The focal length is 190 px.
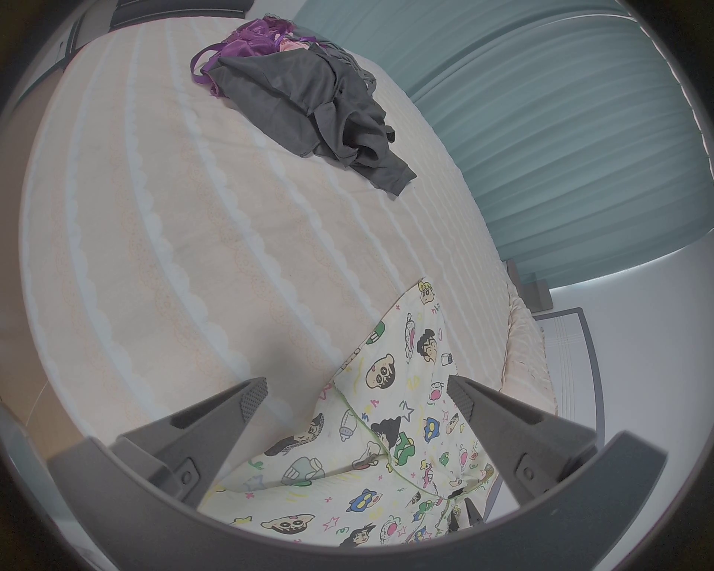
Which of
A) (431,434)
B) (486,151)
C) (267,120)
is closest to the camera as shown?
(267,120)

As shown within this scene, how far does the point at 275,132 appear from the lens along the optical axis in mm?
205

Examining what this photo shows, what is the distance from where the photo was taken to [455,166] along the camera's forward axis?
2.868 feet

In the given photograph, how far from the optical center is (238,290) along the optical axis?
0.153 m

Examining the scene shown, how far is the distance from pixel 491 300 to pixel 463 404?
2.337ft

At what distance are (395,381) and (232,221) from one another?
0.259 metres

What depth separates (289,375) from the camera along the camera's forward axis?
0.531ft

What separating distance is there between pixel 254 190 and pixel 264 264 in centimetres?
8.6

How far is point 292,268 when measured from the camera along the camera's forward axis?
190mm

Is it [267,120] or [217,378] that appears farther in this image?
[267,120]

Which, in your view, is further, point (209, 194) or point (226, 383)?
point (209, 194)

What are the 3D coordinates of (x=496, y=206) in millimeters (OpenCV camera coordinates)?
(975, -552, 1097)

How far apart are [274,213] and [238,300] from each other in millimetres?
99

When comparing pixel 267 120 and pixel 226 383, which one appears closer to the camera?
pixel 226 383

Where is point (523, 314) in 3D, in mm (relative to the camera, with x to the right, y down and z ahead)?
(831, 142, 763)

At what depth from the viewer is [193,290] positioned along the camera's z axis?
5.08 inches

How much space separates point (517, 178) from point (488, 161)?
0.217m

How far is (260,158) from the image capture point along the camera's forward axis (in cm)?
19.2

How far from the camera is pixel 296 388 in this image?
16.2 cm

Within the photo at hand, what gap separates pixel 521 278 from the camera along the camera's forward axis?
1.309 metres

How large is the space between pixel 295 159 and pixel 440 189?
1.648 feet

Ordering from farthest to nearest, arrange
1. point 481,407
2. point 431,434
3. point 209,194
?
point 431,434 > point 209,194 > point 481,407

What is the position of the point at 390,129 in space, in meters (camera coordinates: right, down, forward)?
(0.072, -0.329, 0.332)
